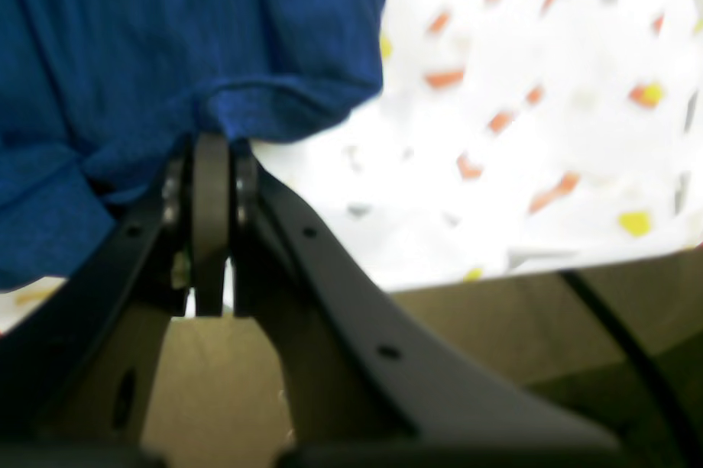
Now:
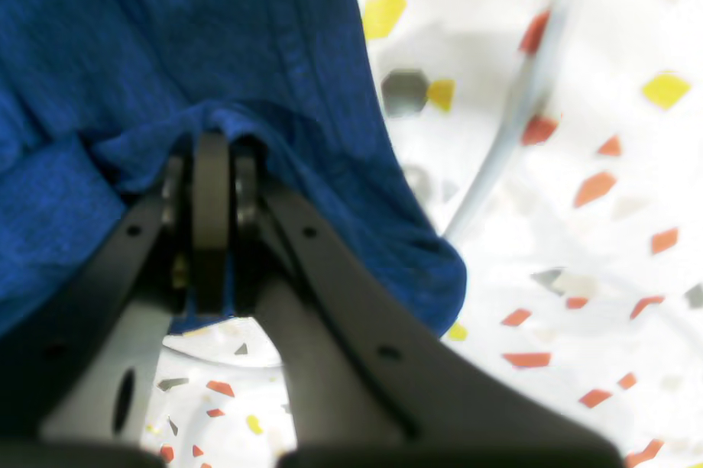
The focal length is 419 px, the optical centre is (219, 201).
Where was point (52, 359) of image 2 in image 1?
on the gripper
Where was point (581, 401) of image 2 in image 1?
[488, 130]
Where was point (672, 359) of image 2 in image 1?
[568, 71]
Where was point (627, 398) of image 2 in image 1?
[528, 122]
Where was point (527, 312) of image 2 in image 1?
[448, 21]
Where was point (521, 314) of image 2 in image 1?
[442, 24]
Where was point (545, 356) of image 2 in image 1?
[460, 78]
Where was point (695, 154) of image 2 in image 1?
out of view
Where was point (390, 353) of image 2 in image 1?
on the gripper
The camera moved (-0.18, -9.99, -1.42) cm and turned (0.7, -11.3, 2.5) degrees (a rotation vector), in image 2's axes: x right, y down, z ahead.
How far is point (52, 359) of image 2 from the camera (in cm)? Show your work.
Match in image 1: it moves with the camera, so can't triangulate
Depth ≈ 5.7 cm
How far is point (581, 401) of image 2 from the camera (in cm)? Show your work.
Match in image 1: (488, 130)
Lens distortion: small
Corrected for the turn = (488, 130) rotated by (-0.7, 11.3, -2.5) degrees = (619, 108)
Parallax in y = 108 - 401 = -293 px
Pixels from centre = 108 - 201 = -93 px
Depth = (focal length × move down - pixels from centre × move ahead) / parallax = (419 × (-9.99) - (-93) × (-1.42)) / (-293) = (-4185.81 - 132.06) / (-293) = -4317.87 / (-293) = 14.7 cm
